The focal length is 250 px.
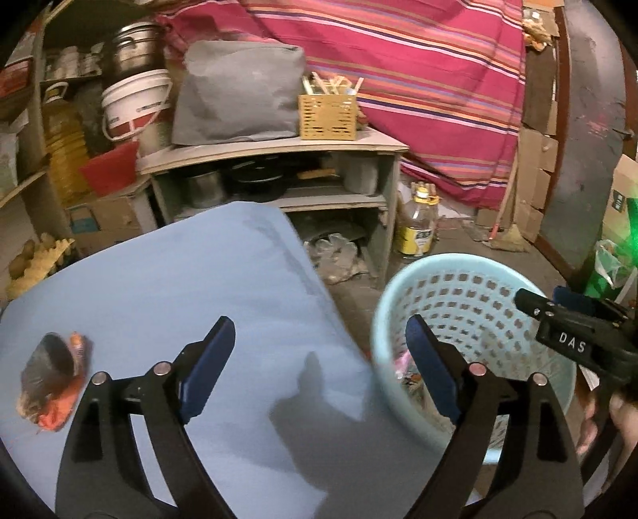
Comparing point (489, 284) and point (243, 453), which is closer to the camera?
point (243, 453)

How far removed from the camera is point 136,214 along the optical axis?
52.4 centimetres

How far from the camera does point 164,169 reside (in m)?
0.582

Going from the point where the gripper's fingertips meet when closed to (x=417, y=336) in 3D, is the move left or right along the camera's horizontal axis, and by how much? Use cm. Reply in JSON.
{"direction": "right", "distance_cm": 4.3}

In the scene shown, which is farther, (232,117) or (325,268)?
(325,268)

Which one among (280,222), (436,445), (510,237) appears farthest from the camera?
(510,237)

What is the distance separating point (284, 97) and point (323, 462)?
76.2 centimetres

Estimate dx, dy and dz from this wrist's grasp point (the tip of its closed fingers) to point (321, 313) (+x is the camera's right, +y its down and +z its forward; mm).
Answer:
(2, 24, 111)

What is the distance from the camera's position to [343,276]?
960mm

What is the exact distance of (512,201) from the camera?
3.761ft

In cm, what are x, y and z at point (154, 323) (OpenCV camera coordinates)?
(-18.7, 7.9, 22.6)

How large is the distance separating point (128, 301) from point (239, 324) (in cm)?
17.0

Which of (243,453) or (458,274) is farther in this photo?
(458,274)

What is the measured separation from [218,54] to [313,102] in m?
0.359

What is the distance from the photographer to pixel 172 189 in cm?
69.7

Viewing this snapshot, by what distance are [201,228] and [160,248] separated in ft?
0.253

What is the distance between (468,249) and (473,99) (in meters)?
0.794

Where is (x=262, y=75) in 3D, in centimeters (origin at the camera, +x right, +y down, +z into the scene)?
(-16.1, -50.5, 54.9)

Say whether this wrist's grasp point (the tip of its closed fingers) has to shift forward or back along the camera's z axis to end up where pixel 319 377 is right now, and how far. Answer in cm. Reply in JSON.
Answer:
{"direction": "forward", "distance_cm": 5.6}

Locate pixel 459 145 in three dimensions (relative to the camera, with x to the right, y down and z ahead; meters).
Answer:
(0.697, -0.539, 0.990)

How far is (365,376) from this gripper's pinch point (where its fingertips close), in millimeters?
94

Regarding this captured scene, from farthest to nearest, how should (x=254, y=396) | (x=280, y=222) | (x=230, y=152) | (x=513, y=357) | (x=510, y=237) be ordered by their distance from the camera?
(x=510, y=237) > (x=230, y=152) > (x=280, y=222) > (x=513, y=357) > (x=254, y=396)

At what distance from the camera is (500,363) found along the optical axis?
26.9 cm

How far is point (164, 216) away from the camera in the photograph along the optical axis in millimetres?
676

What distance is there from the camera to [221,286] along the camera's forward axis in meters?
0.273

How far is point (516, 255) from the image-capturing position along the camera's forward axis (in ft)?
3.598

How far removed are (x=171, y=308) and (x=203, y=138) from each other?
70.4 cm
